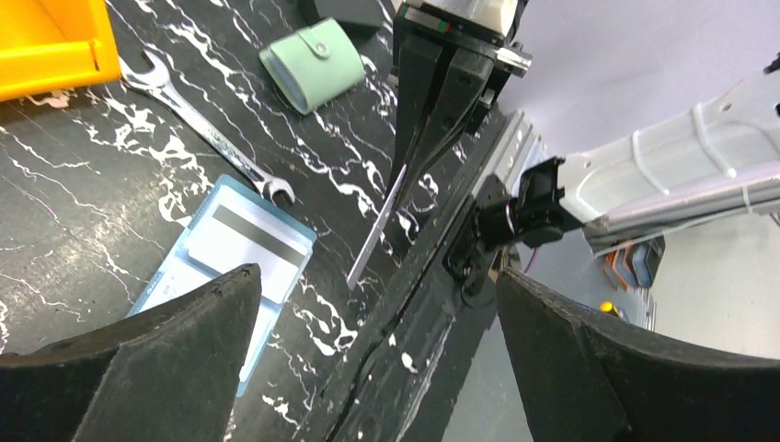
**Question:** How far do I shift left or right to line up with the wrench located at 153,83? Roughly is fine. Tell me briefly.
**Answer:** Roughly 0.19 m left.

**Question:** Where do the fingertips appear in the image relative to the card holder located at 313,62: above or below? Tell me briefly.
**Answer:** In the image, the fingertips are below the card holder located at 313,62.

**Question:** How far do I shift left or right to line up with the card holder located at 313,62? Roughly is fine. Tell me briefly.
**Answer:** Roughly 0.07 m left.

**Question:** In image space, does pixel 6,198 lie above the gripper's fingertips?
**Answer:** Yes.

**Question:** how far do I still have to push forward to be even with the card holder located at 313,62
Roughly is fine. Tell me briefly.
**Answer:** Around 0.31 m to go.

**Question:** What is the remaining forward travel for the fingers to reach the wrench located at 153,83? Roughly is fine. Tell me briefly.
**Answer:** About 0.22 m, forward only.

